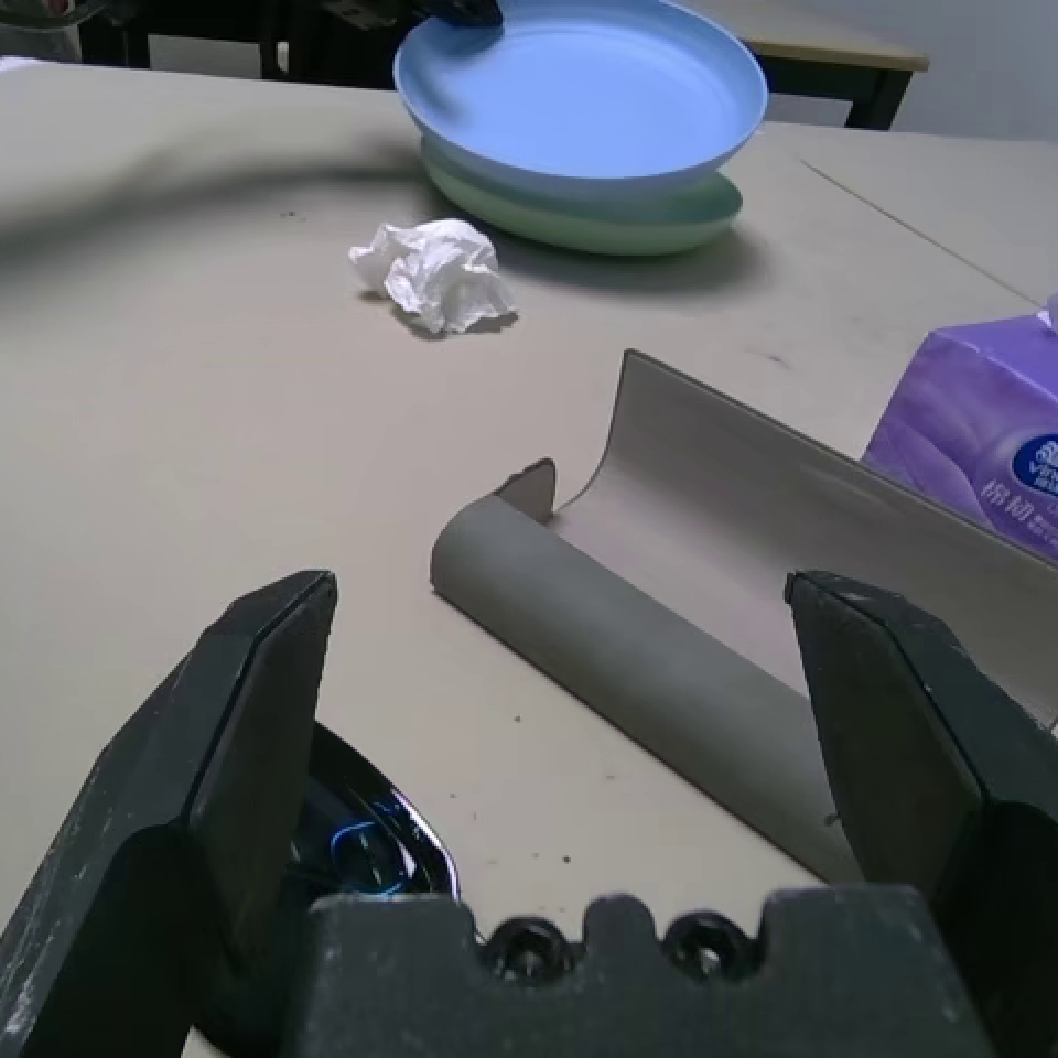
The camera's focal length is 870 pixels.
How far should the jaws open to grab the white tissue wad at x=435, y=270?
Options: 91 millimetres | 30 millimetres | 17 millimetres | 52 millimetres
52 millimetres
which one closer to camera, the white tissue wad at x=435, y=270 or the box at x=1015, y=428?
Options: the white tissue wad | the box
the box
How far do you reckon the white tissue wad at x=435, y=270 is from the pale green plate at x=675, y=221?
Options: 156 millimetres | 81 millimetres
156 millimetres
